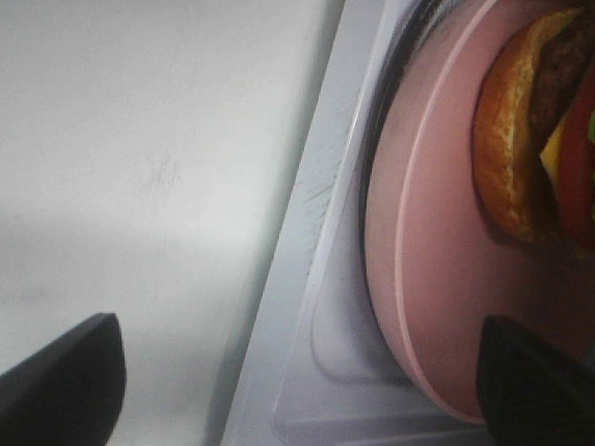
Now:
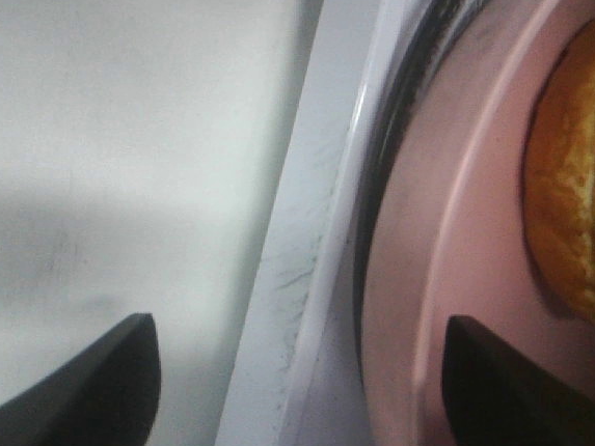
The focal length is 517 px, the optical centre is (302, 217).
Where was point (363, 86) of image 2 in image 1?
[369, 64]
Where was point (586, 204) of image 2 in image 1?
[509, 147]
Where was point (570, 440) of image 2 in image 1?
on the gripper
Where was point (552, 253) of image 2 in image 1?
[490, 183]
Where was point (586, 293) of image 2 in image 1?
[510, 211]
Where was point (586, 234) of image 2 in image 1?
[509, 168]
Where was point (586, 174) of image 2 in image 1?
[509, 126]
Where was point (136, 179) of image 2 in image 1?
[213, 124]
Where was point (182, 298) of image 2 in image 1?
[237, 211]
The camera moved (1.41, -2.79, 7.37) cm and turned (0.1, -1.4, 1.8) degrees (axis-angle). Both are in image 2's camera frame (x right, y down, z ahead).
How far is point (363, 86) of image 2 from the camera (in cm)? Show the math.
Same point in image 1: (369, 64)
Lens distortion: small
Corrected for the turn = (369, 64) rotated by (-0.1, 1.4, -1.8) degrees = (377, 62)
Shift in y = 62 - 86 = -24 px
Pixels from centre = 62 - 217 = -155 px
Depth = (focal length * move down - pixels from centre * move ahead) / shift = (517 * (-2.79) - (-155) * 7.37) / (-24) = (-1442.43 - (-1142.35)) / (-24) = -300.08 / (-24) = 12.5 cm
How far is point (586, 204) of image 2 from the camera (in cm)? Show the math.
Same point in image 1: (509, 147)
Lens distortion: small
Corrected for the turn = (509, 147) rotated by (-0.1, 1.4, -1.8) degrees = (521, 140)
Shift in x = 521 - 586 = -65 px
Pixels from centre = 521 - 302 = 219 px
Depth = (focal length * move right - pixels from centre * move ahead) / shift = (517 * 1.41 - 219 * 7.37) / (-65) = (728.97 - 1614.03) / (-65) = -885.06 / (-65) = 13.6 cm
